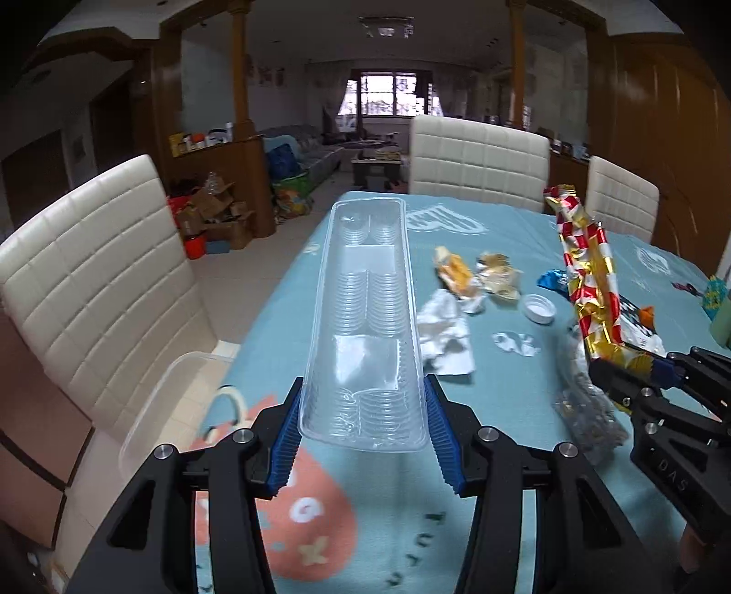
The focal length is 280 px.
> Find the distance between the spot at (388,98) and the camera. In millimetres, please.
4435
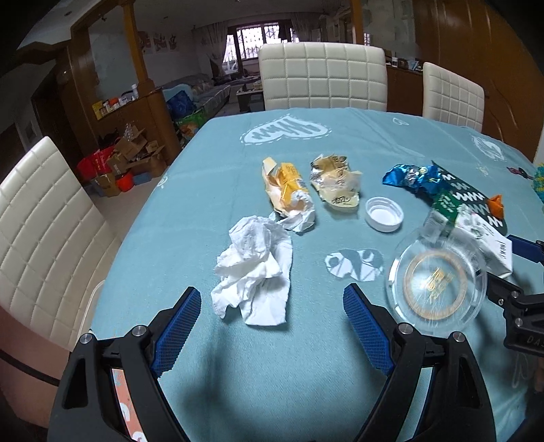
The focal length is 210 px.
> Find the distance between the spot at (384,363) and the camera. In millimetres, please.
59
